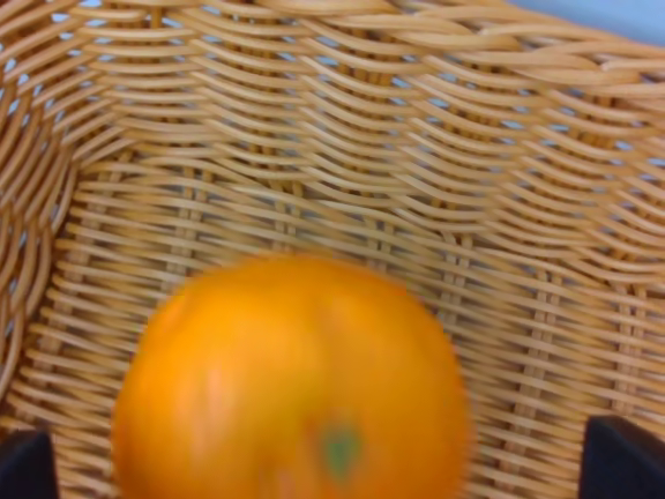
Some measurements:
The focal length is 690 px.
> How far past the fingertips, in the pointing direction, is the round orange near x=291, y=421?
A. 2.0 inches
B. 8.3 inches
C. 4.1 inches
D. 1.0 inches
D
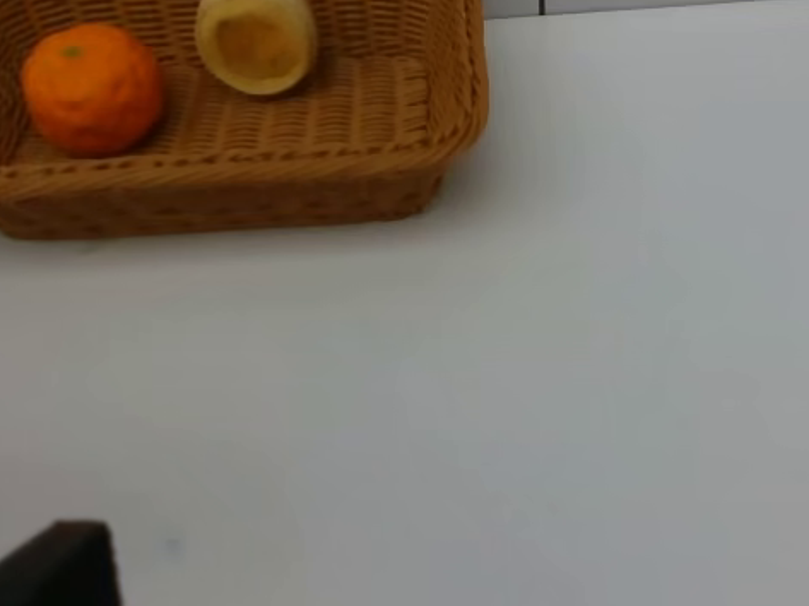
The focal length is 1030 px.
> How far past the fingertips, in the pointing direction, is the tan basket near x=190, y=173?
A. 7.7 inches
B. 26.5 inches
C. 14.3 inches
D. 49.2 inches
C
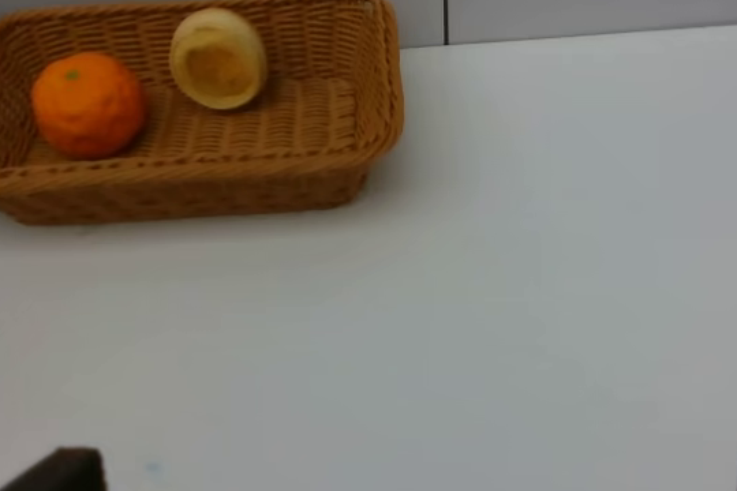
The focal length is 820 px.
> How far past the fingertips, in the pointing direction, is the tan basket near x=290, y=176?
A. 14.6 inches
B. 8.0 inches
A
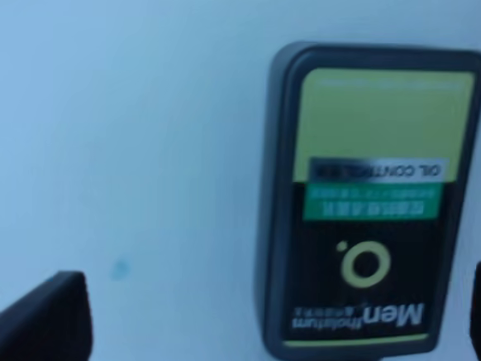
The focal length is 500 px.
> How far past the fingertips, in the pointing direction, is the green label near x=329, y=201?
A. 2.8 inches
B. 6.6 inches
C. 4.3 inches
A
